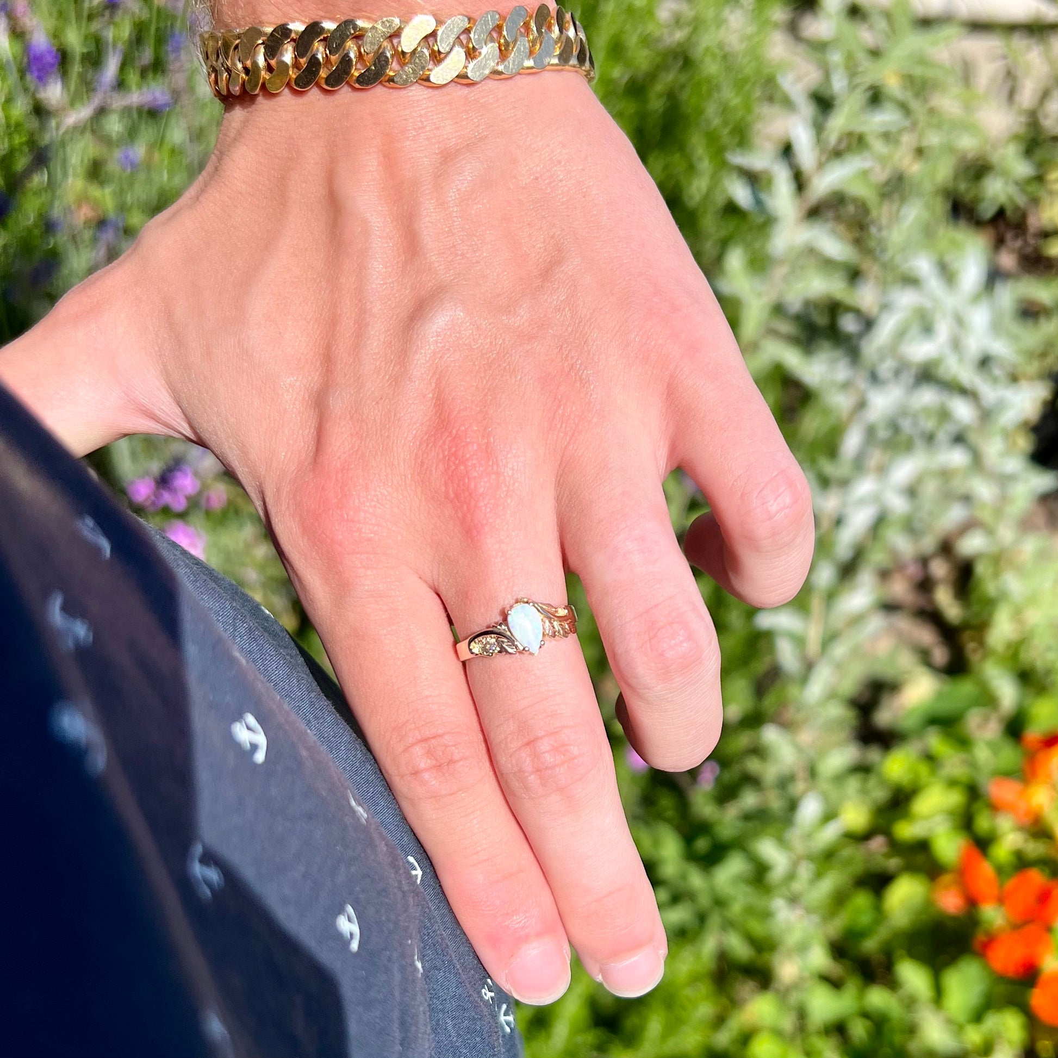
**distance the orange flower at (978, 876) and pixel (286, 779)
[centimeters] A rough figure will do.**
The segment joining the orange flower at (978, 876) and pixel (286, 779) has a length of 24 centimeters.

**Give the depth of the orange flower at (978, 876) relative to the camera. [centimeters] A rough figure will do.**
The estimated depth of the orange flower at (978, 876) from the camera is 37 centimeters.

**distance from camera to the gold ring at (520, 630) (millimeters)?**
In this image, the depth of the gold ring at (520, 630) is roughly 226 millimeters.

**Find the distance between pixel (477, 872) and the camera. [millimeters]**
From the lens, pixel (477, 872) is about 230 millimeters away.

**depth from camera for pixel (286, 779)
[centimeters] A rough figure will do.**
Pixel (286, 779) sits 19 centimeters from the camera.

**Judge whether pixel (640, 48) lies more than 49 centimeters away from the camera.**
No

